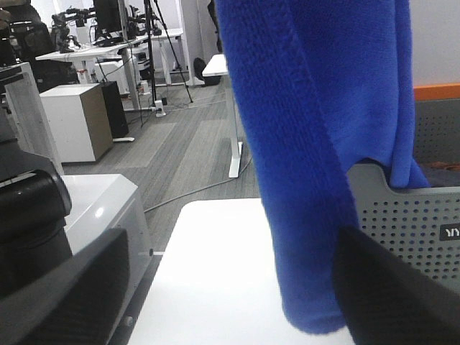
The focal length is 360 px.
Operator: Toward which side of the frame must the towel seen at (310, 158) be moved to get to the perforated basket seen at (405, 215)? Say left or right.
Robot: Right.
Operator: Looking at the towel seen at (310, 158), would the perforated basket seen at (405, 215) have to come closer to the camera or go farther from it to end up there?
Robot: Closer.
